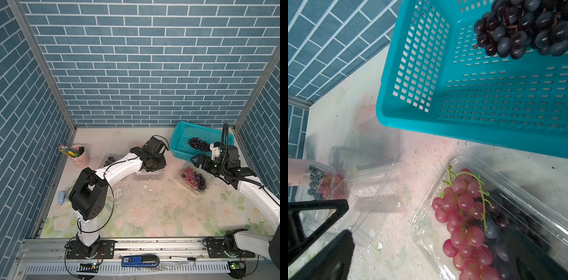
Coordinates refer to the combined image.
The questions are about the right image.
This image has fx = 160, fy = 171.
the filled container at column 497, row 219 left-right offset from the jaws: Right by 0.08 m
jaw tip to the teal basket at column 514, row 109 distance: 0.21 m
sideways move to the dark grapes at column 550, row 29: Right by 0.15 m
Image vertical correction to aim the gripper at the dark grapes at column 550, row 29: Up
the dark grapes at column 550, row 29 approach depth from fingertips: 0.16 m
